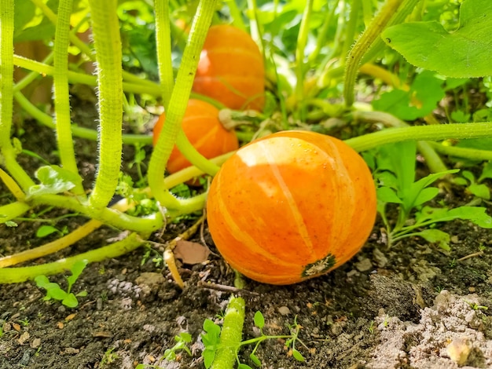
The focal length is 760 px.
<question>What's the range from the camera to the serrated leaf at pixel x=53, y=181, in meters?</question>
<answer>roughly 0.745 m</answer>
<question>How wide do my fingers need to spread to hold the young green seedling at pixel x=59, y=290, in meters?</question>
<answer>roughly 0.044 m</answer>
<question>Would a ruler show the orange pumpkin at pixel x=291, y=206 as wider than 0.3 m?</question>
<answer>no</answer>
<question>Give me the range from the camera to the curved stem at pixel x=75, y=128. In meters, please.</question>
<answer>roughly 0.980 m</answer>
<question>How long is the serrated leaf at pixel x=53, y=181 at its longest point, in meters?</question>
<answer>roughly 0.052 m</answer>
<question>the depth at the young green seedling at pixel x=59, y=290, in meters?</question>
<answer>roughly 0.787 m</answer>
